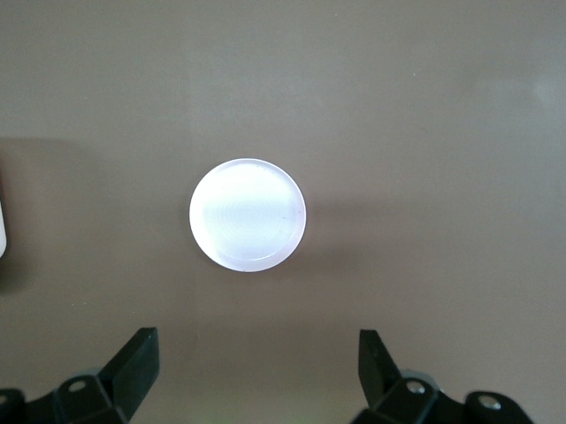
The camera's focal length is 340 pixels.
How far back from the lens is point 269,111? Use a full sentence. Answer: From the lens, point 269,111 is about 53.2 cm away.
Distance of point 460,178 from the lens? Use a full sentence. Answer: Point 460,178 sits 56.3 cm from the camera.
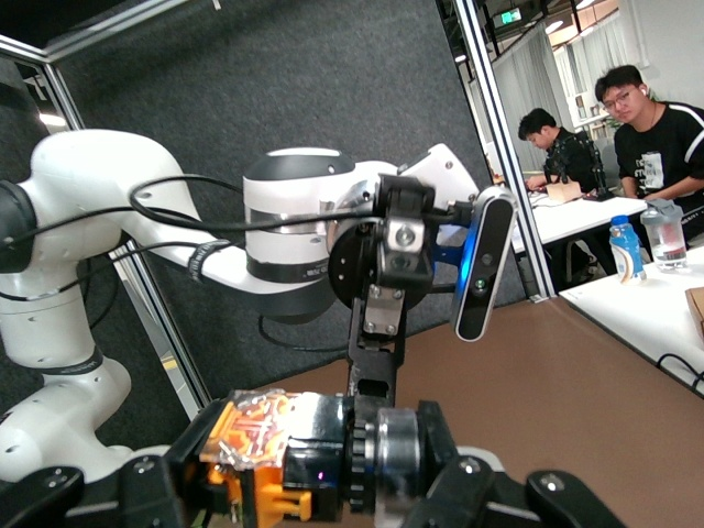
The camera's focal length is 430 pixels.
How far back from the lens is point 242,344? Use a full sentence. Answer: From the lens, point 242,344 is about 144.1 cm away.
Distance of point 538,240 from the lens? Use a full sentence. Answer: Point 538,240 sits 128.3 cm from the camera.
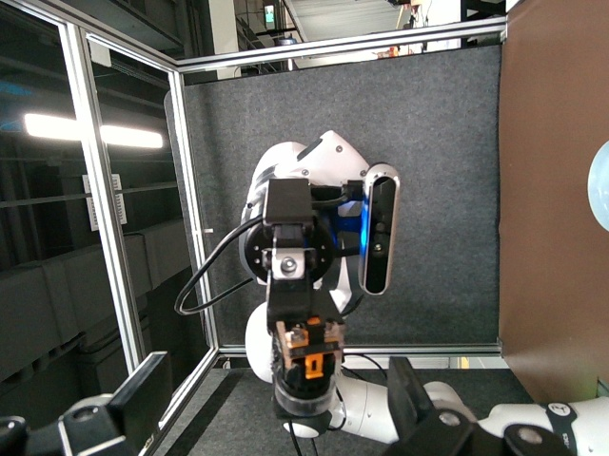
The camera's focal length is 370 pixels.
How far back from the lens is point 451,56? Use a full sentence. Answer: From the lens, point 451,56 is about 129.9 cm away.
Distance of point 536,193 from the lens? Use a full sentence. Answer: Point 536,193 sits 105.2 cm from the camera.
